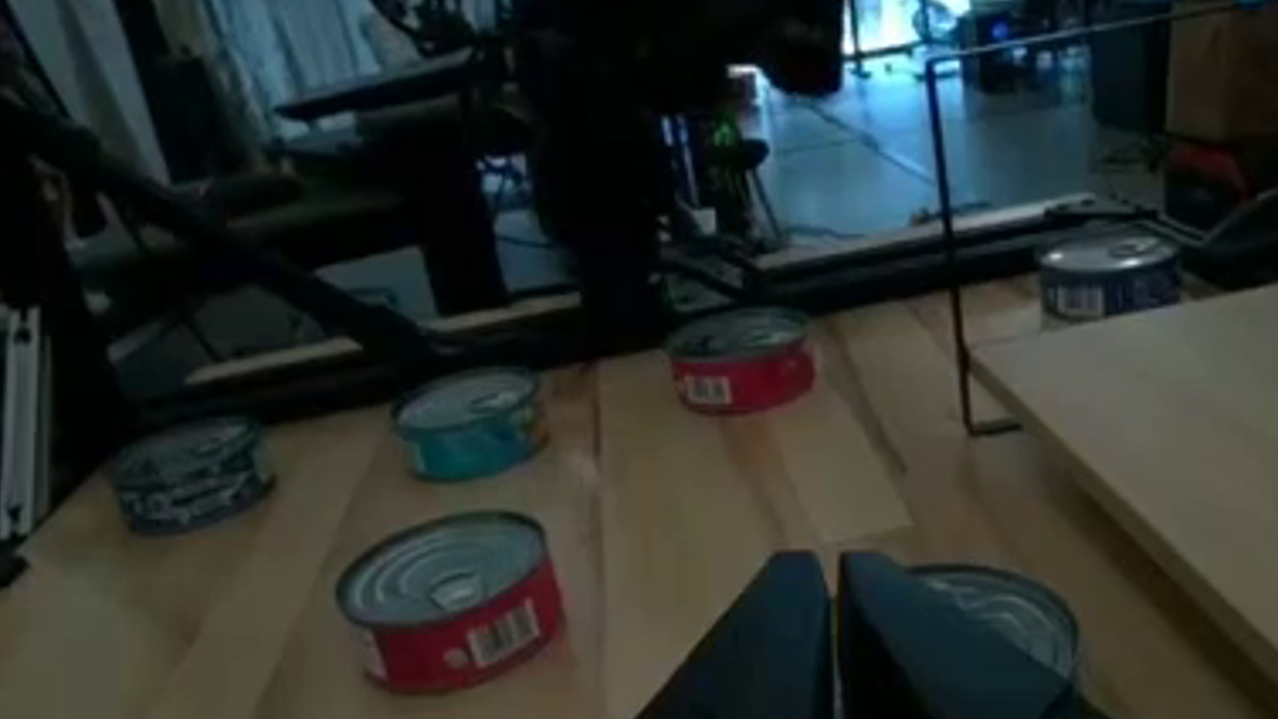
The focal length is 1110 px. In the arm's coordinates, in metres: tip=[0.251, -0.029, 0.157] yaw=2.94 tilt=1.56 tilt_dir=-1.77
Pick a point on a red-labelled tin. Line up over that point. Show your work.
Red-labelled tin: at (449, 595)
Spot straight below the gripper: below the image
Gap right in the image ≈ -0.144 m
Gap up in the image ≈ 0.269 m
Image right, in the arm's axes = (cos(yaw), sin(yaw)) = (cos(2.94), sin(2.94)) = (-0.980, 0.200)
Image up, in the arm's axes = (-sin(yaw), cos(yaw)) = (-0.200, -0.980)
Move = gap right × image right + gap up × image up = -0.144 × (-0.980, 0.200) + 0.269 × (-0.200, -0.980) = (0.087, -0.292) m
Target = tip + move = (0.251, -0.029) + (0.087, -0.292) = (0.338, -0.321) m
Length of the move = √(0.087² + (-0.292)²) = 0.305 m
Lined up to begin with (within 0.02 m)? 0.305 ≥ 0.02, so no
